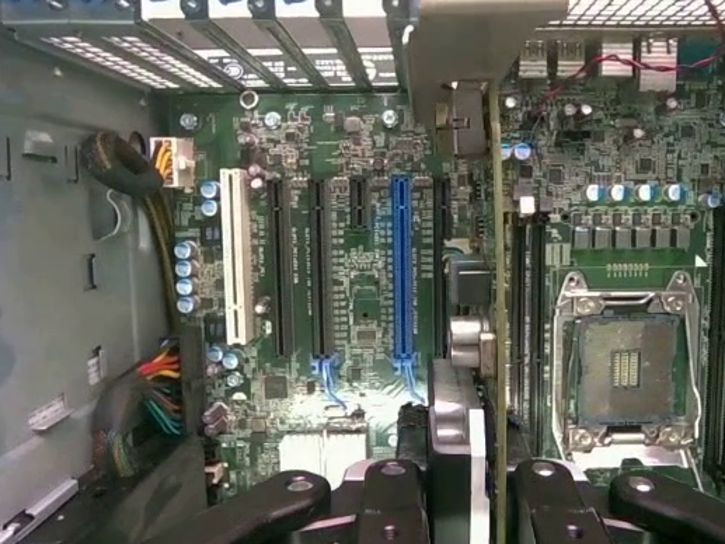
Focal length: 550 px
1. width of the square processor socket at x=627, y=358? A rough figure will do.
5 cm
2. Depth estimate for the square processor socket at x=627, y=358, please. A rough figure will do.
29 cm
